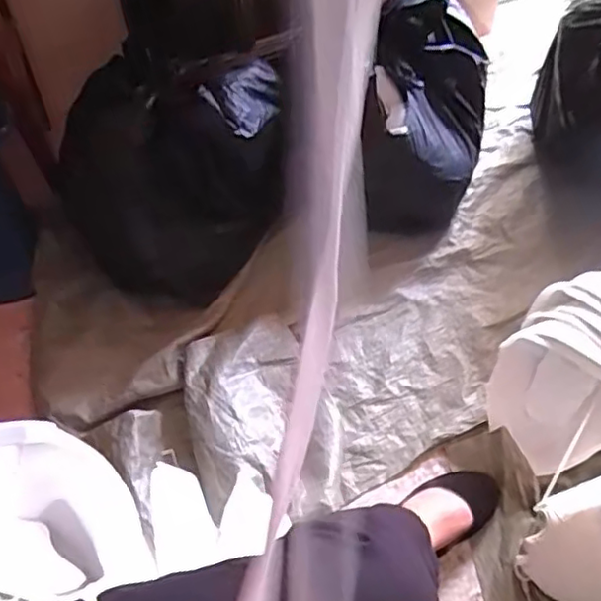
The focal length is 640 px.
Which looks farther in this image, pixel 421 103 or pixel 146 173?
pixel 421 103

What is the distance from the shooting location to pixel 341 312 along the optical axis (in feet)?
3.46

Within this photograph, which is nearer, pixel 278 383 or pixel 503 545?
pixel 503 545

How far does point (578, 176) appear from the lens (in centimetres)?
117.1

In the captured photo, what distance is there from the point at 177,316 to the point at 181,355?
0.311 feet

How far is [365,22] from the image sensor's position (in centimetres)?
15.9

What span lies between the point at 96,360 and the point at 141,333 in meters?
0.08

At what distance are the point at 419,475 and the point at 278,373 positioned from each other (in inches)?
10.65

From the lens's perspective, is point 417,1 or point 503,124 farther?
point 503,124

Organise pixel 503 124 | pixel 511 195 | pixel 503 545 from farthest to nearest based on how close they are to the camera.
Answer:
pixel 503 124 > pixel 511 195 > pixel 503 545

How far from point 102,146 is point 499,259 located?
2.305 ft

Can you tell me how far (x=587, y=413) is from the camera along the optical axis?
879 millimetres

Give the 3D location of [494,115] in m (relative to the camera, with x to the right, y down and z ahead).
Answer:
(0.418, -0.395, 1.415)

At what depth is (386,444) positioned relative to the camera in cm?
93.3

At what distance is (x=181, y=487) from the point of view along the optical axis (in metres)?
0.77

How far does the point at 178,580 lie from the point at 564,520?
534 mm

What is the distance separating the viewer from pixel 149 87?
0.97 metres

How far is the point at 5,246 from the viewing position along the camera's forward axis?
3.643 ft

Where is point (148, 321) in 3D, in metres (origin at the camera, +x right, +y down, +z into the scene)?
(-0.245, 0.036, 1.028)

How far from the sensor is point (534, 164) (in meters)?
1.32

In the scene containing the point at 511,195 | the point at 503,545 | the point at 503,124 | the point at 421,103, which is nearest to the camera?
the point at 503,545

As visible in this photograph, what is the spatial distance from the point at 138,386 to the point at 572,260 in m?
0.79

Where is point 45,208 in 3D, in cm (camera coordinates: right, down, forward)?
(-42.9, -15.3, 109.3)
